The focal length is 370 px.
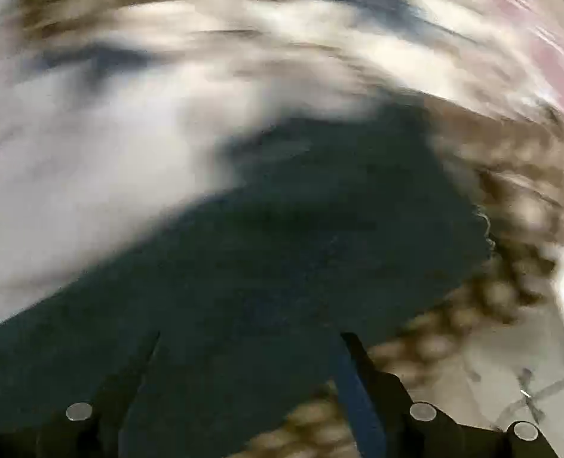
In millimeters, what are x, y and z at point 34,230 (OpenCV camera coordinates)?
(-166, 0, 205)

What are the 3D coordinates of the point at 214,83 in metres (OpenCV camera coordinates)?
(-0.043, -0.096, 0.224)

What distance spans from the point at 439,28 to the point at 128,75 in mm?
246

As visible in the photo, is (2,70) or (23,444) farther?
(2,70)

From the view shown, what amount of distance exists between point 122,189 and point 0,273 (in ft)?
0.380

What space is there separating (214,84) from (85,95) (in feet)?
0.297

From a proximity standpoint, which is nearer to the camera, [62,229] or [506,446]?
[506,446]

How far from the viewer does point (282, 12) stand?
0.767 feet

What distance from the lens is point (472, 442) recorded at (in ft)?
0.215

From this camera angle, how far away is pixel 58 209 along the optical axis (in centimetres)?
20.8

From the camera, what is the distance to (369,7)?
24.4cm

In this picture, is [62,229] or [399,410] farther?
[62,229]

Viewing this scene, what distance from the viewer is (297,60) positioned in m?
0.232

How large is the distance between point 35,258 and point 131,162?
95 millimetres

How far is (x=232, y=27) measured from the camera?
0.228 meters

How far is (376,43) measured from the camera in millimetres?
241

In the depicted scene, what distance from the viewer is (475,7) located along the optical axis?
0.259m
